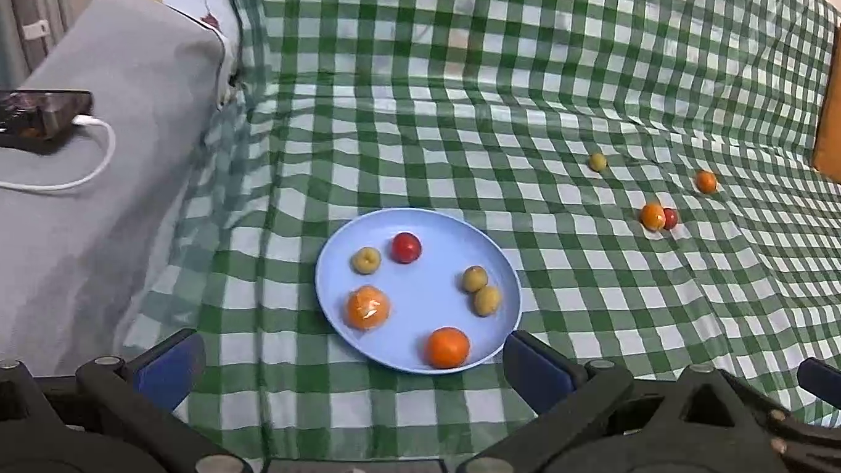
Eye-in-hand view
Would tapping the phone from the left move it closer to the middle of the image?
yes
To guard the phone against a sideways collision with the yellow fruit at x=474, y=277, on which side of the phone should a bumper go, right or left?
right
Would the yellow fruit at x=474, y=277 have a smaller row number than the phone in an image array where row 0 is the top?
no
